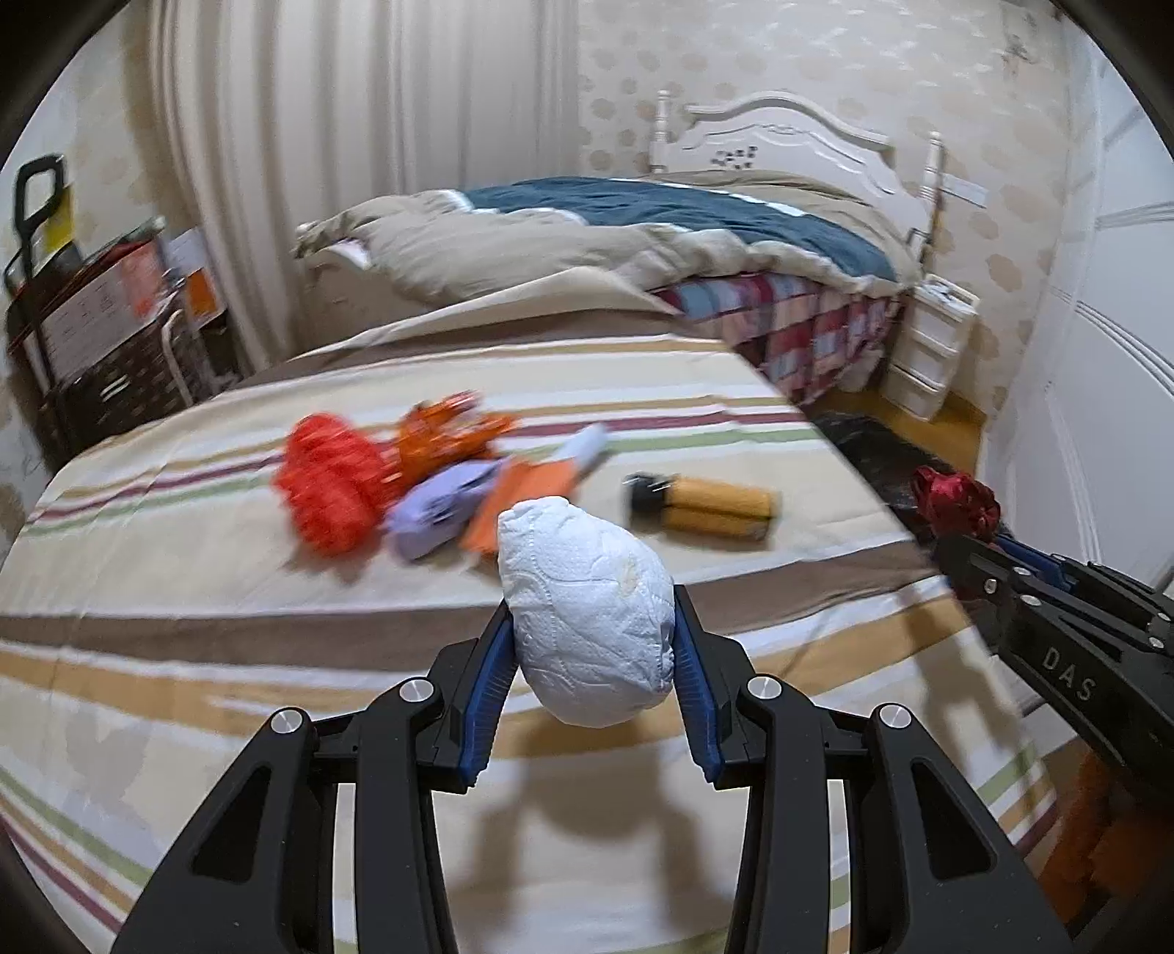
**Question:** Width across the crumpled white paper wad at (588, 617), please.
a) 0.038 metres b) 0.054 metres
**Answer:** a)

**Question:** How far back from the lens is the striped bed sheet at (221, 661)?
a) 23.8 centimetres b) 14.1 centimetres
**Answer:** b)

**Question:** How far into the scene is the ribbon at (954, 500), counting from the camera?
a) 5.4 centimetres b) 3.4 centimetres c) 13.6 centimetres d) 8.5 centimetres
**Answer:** c)

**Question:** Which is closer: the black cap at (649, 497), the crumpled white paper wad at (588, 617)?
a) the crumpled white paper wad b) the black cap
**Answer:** a)

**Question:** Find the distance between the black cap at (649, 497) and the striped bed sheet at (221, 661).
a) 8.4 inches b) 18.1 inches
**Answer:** a)

